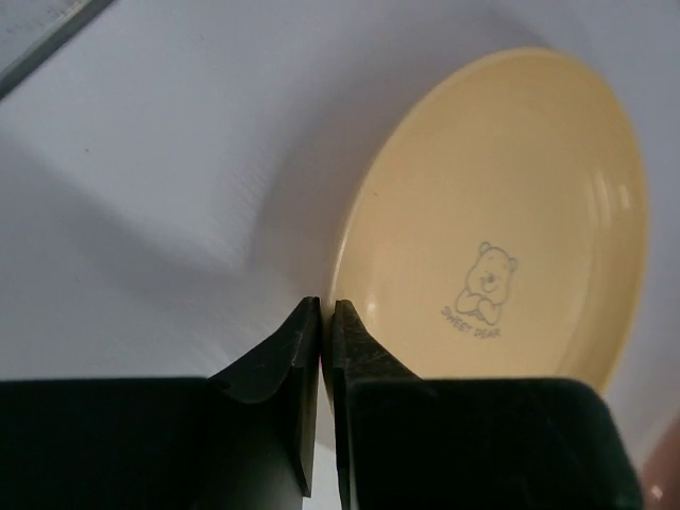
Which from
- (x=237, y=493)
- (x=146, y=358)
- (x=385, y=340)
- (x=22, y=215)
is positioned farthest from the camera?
(x=385, y=340)

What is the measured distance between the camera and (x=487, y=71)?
0.542 feet

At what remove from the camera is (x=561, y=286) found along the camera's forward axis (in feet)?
0.689

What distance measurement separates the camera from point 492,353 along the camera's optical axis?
19.9 centimetres

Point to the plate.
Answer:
(499, 213)

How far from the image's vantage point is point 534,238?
0.198 meters

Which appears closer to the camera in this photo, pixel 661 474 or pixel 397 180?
pixel 397 180

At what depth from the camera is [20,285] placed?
0.130 meters

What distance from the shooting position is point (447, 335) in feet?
0.612

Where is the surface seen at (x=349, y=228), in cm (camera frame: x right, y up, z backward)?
(0.2, 1.2, -16.2)

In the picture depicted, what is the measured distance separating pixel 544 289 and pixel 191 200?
0.169m

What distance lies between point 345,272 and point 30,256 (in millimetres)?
105

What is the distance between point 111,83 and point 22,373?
98 mm

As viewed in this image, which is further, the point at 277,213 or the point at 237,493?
the point at 277,213

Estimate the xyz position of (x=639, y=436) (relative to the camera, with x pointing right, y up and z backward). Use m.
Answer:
(0.212, -0.125, -0.295)

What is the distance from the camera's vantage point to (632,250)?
0.723ft

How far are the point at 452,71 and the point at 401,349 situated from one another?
0.124 m

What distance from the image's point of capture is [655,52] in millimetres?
242
